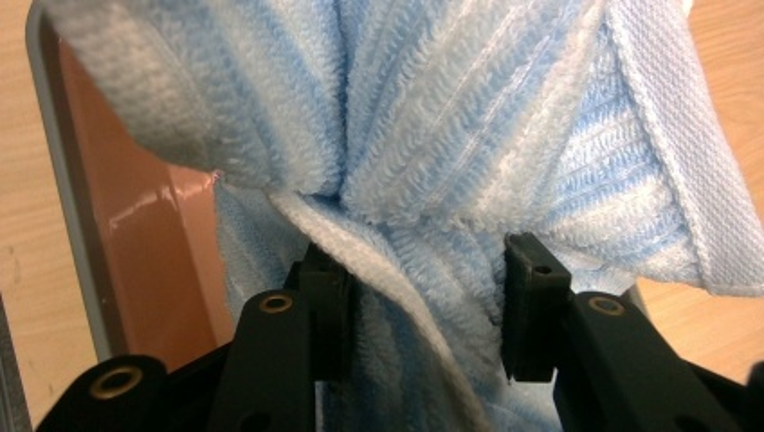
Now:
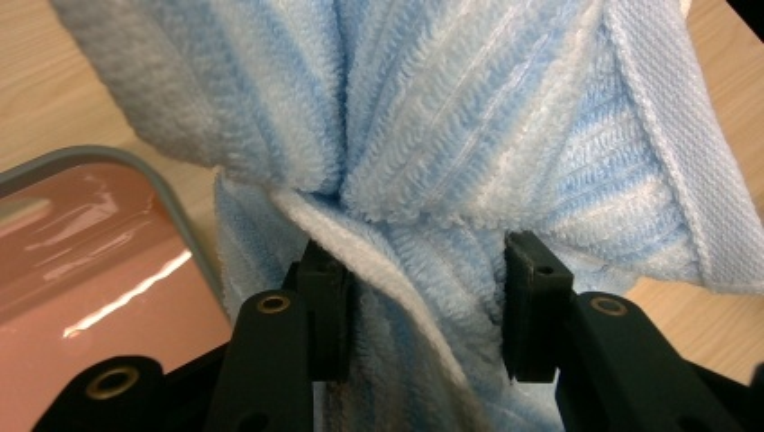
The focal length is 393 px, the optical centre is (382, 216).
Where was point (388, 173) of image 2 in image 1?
moved
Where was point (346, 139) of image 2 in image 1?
moved
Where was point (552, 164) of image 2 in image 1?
moved
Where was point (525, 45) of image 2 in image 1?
moved
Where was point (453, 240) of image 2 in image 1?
moved
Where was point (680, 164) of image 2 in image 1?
moved
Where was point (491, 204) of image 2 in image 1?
moved
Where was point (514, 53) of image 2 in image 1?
moved
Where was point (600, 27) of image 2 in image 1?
moved
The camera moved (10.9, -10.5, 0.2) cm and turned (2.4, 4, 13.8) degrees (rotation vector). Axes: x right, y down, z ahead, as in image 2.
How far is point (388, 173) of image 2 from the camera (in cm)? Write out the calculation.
In image 1: it moved, so can't triangulate
Estimated depth ~ 7.9 cm
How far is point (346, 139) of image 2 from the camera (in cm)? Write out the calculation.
In image 1: it moved, so can't triangulate
Estimated depth ~ 8.5 cm
